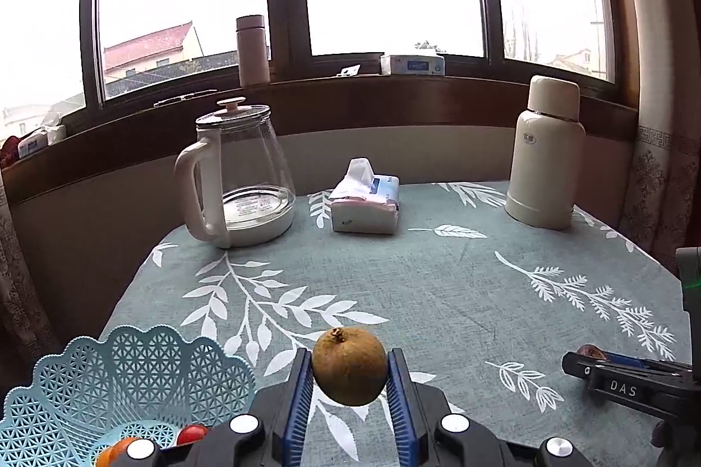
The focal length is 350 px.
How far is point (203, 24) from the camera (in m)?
0.642
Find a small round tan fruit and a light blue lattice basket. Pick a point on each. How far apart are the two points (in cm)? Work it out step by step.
Small round tan fruit: at (349, 357), depth ≈ 11.0 cm
Light blue lattice basket: at (149, 382), depth ≈ 24.4 cm
Gap in the image plane ≈ 17.8 cm
Depth gap = 24.4 - 11.0 = 13.4 cm
Distance = sqrt(gap in the image plane^2 + depth gap^2) = sqrt(17.8^2 + 13.4^2) = 22.3 cm
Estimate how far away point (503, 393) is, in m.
0.251
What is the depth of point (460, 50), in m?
0.774
